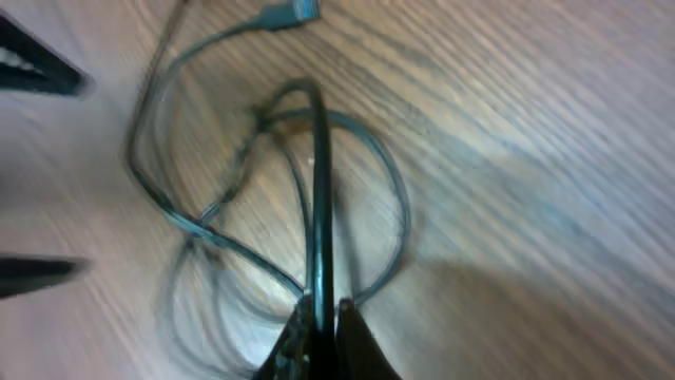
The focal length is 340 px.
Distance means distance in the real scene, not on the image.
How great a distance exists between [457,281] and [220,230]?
15.5 centimetres

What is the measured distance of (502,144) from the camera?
6.61 inches

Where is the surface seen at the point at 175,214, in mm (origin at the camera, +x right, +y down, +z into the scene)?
(-118, 20, 254)

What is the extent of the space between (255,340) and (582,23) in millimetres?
249

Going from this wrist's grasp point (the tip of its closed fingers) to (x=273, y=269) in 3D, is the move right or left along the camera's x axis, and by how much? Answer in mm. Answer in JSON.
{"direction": "left", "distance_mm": 38}

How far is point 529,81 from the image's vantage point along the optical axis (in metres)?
0.164

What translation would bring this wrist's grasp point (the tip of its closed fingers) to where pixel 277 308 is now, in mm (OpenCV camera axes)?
(-35, 41, 120)

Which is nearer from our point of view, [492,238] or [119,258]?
[492,238]

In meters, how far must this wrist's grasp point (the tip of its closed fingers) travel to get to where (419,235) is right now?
0.098

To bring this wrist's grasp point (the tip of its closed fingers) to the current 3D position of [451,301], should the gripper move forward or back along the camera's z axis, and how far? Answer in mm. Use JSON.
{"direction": "forward", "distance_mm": 78}

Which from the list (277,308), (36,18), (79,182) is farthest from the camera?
(36,18)

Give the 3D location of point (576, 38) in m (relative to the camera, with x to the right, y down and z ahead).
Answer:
(0.112, -0.069, 0.157)

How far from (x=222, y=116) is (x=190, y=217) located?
77mm

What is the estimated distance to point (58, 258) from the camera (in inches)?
12.28

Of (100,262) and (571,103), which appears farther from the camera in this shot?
(100,262)

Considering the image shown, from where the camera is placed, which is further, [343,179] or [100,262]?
[100,262]

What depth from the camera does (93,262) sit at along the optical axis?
0.956 feet

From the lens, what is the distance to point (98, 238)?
0.290 metres

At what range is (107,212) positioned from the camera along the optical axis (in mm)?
287

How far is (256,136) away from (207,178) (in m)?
0.050

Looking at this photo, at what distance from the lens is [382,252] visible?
0.189m

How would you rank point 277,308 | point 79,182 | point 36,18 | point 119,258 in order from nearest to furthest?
point 277,308 → point 119,258 → point 79,182 → point 36,18

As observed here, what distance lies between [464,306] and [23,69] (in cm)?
24.4

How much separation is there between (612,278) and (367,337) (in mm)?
139

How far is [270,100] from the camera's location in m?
0.225

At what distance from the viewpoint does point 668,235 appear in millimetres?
141

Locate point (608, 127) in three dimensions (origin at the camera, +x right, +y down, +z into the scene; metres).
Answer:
(0.122, -0.027, 0.151)
